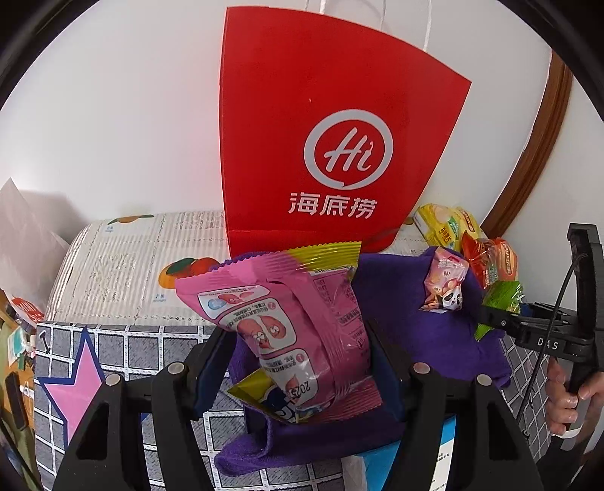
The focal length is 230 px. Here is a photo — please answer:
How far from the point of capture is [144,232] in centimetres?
28.7

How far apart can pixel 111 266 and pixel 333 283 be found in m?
0.30

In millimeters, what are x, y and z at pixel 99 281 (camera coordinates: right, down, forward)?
(-260, 26, 221)

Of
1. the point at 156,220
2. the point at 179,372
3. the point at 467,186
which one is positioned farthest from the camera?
the point at 467,186

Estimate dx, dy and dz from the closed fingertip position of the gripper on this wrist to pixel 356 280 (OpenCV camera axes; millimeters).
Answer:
(71, -12, 142)

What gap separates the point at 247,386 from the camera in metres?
0.09

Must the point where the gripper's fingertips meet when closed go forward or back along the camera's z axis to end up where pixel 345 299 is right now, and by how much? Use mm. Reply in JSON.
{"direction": "back", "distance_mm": 20}

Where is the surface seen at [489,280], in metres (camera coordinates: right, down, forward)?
(0.313, 0.031, 0.283)

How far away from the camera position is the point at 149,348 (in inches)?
7.40

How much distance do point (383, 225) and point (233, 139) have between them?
7.87 inches

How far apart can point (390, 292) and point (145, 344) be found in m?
0.29

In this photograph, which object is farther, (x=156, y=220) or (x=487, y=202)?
(x=487, y=202)

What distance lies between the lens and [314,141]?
17.6cm

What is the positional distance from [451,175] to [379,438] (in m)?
0.47

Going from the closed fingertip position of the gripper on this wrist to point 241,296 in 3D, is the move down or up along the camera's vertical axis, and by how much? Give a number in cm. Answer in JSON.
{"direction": "up", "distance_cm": 2.0}

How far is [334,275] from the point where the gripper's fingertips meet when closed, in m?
0.04

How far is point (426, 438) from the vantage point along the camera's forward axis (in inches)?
1.61

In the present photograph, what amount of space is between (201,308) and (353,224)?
0.697 ft

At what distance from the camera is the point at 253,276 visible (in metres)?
0.10

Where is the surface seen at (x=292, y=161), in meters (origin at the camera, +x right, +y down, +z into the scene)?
(-0.004, -0.088, 0.190)

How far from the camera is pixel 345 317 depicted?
0.10m

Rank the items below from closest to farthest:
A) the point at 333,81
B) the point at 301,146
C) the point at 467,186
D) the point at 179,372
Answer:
1. the point at 179,372
2. the point at 333,81
3. the point at 301,146
4. the point at 467,186

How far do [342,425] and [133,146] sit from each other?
16.00 inches

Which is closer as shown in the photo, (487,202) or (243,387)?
(243,387)

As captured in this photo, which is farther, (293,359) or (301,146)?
(301,146)

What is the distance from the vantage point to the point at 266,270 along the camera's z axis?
0.11 m

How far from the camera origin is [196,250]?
0.29 m
